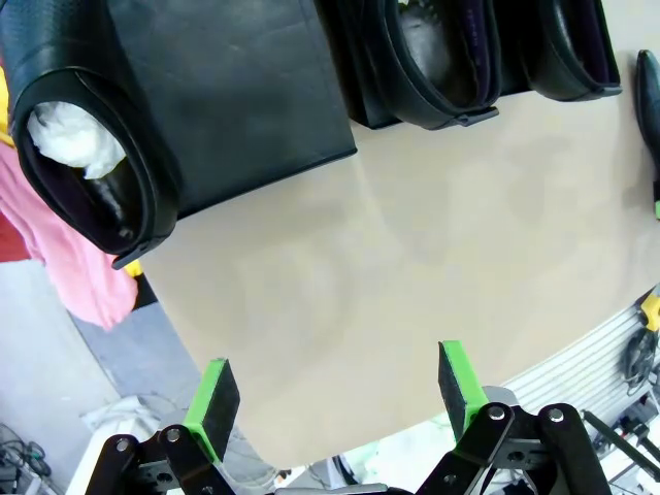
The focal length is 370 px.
Q: Give me the depth of the spot at pixel (547, 61). I need it in mm. Roughly is fine. Return JSON.
A: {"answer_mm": 226}
Q: Give the depth of the spot at pixel (229, 287) relative to the camera. I need it in mm. Roughly is fine. Return JSON.
A: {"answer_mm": 371}
Q: How far back from the lens is the spot at pixel (228, 237)? I need it in mm. Roughly is fine. Return JSON.
A: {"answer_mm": 356}
Q: What's the depth of the spot at pixel (24, 394) in this frame? I need it in mm. Roughly is fine. Return JSON.
A: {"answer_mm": 1346}
Q: Could you work out the distance between the spot at pixel (229, 287) and the spot at pixel (228, 237)? I need it in mm. Roughly is fine. Return JSON.
A: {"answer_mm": 52}
Q: Where along the depth axis is the spot at pixel (366, 276), counting from the camera? I need it in mm. Roughly is fine. Return JSON.
A: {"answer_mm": 388}
